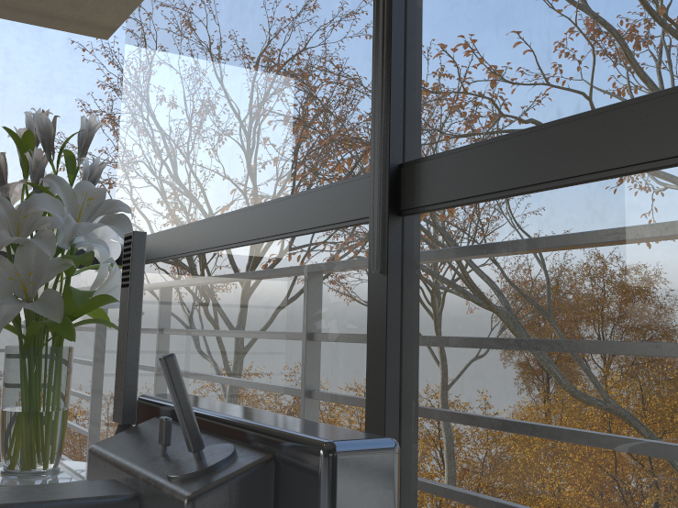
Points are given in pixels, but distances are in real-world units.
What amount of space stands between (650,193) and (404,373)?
2161 millimetres

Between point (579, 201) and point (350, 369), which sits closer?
point (579, 201)

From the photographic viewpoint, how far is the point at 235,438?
0.64 m

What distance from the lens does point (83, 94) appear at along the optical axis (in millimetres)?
5590

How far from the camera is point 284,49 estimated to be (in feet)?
12.2

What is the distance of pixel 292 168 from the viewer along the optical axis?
19065 millimetres

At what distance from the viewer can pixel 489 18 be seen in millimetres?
2961

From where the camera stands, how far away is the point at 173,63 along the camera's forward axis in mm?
4574

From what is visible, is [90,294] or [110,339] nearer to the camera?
[90,294]

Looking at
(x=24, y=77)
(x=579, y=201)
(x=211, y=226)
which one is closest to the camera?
(x=211, y=226)

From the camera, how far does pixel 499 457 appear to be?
47.7 metres

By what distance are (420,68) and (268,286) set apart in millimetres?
1877

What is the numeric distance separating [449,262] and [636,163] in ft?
37.9

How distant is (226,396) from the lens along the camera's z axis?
811 inches

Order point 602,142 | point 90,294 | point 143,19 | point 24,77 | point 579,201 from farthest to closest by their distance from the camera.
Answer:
point 24,77 → point 143,19 → point 579,201 → point 90,294 → point 602,142

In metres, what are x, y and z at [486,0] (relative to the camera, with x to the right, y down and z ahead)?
(0.54, -0.93, 2.94)

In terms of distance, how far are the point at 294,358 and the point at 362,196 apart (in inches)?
75.8

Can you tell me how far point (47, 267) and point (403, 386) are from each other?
2896mm

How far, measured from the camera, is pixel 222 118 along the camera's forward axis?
13.2ft

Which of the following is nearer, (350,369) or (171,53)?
(350,369)

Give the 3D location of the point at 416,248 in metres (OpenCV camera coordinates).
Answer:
(0.43, -0.03, 4.52)

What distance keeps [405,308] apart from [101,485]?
393 cm

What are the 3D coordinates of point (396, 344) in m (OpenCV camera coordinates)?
(0.10, 0.15, 1.40)
